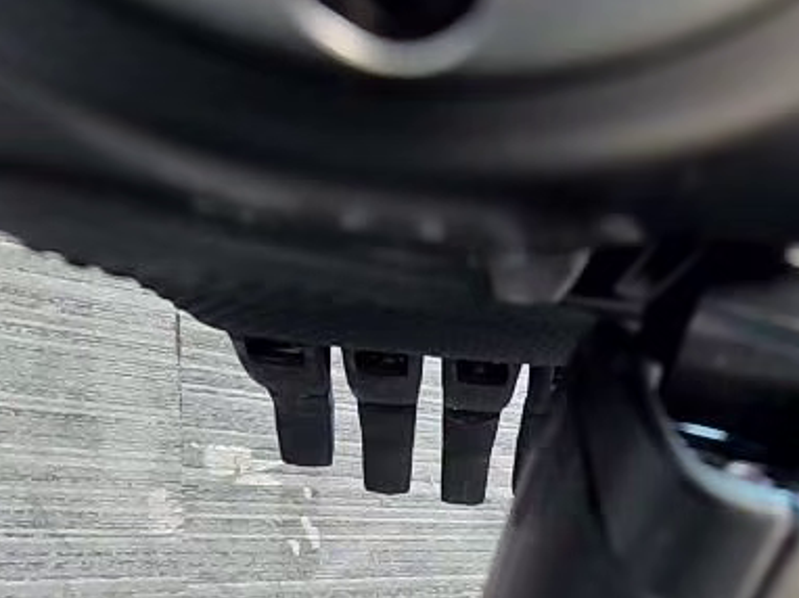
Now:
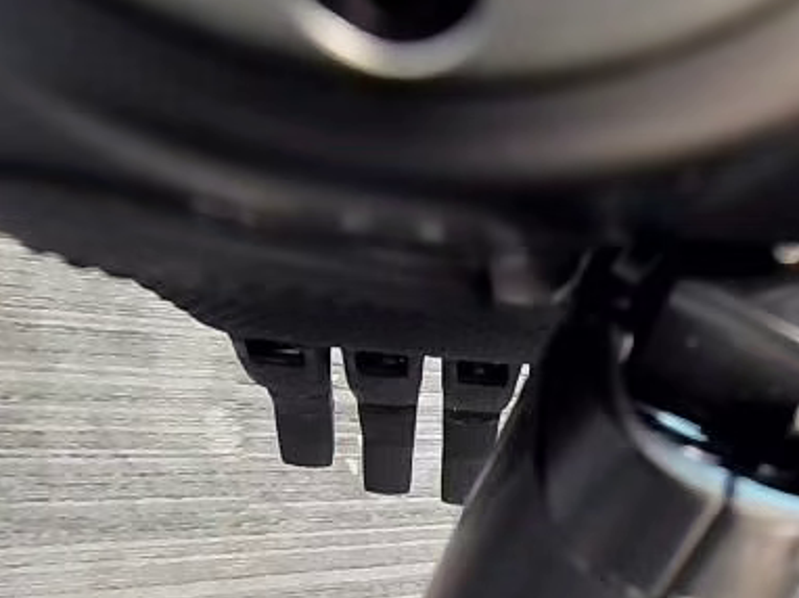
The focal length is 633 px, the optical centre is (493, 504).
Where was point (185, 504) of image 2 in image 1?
[121, 584]
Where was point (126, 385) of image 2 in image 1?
[68, 466]
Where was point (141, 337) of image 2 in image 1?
[87, 420]
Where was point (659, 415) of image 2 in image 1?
on the gripper
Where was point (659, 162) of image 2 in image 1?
on the gripper
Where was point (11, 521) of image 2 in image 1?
out of view
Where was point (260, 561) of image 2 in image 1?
out of view
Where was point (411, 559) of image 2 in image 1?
out of view
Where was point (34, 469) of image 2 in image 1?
out of view
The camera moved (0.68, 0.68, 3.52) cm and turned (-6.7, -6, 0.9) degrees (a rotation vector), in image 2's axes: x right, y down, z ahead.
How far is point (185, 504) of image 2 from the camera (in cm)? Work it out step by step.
In image 1: (121, 584)
Lens distortion: small
With the camera's turn undone = (121, 584) rotated by (6.7, 6, -0.9) degrees = (209, 512)
Disparity in x = 209 − 185 = 24 px
Pixels from centre = 209 − 493 = -284 px
Depth = (focal length × move right − pixels from centre × move ahead) / disparity = (633 × 0.68 − (-284) × 3.52) / 24 = (430.44 − (-999.68)) / 24 = 1430.12 / 24 = 59.6 cm
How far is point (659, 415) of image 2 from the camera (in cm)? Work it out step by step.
In image 1: it moves with the camera, so can't triangulate
Estimated depth ≈ 5.4 cm
